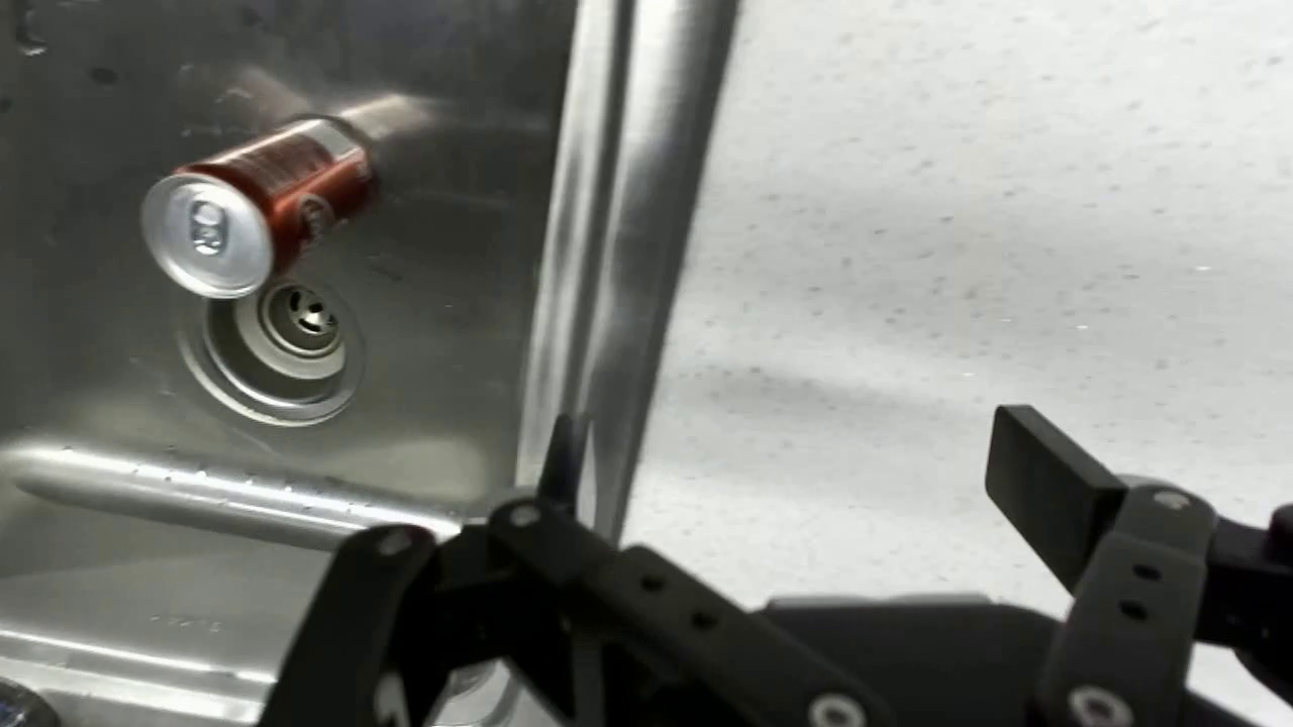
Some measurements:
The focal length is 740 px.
Work out how far the can is from the camera's viewpoint. (in metres) Round it.
Answer:
0.30 meters
length the can please
(in metres) Round it.
Answer:
0.12 meters
